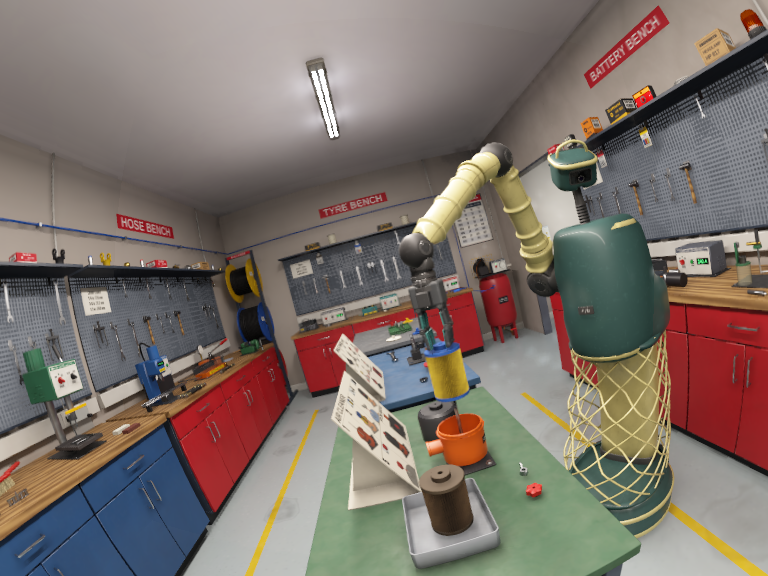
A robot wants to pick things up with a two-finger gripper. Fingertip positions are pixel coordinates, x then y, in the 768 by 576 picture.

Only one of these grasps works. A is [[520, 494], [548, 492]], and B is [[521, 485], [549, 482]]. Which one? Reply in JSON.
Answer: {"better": "A", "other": "misses"}

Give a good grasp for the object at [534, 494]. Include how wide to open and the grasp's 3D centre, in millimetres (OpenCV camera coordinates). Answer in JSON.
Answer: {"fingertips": [[522, 495], [546, 491]], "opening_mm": 54, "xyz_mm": [329, 450, 609]}

